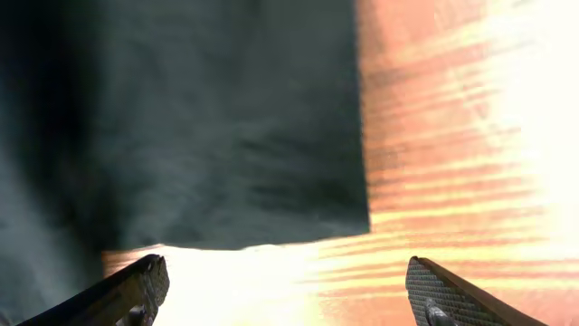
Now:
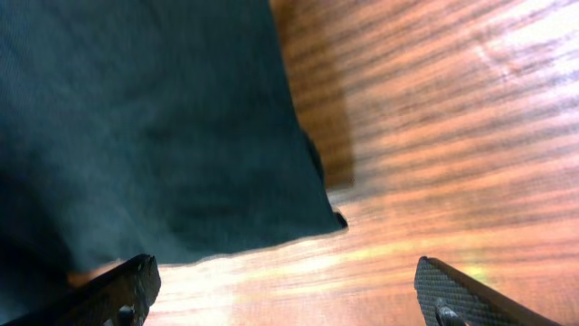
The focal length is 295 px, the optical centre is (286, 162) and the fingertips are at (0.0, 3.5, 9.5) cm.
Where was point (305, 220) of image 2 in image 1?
[348, 221]
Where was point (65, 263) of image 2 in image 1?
[112, 240]
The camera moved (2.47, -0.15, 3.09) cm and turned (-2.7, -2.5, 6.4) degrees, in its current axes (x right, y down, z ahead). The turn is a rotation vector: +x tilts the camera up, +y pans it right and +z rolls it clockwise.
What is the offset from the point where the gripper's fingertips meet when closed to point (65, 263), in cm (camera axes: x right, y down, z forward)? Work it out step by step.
Match in image 1: (112, 240)
Lens distortion: small
With the camera's turn undone = (112, 240) rotated by (2.7, 2.5, -6.4) degrees = (139, 241)
Shift in x = 139 - 65 = 74 px
Pixels from centre = 139 - 286 = -147 px
Depth = (focal length * move right - pixels from centre * move ahead) / shift = (295 * 2.47 - (-147) * 3.09) / 74 = (728.65 - (-454.23)) / 74 = 1182.88 / 74 = 16.0 cm
Right of the camera ≈ -12.2 cm
Down from the camera ≈ 5.5 cm
Offset = (right, down, depth) - fingertips = (-12.2, 5.5, 16.0) - (0.0, 3.5, 9.5) = (-12.2, 2.0, 6.5) cm
Between the fingers? no
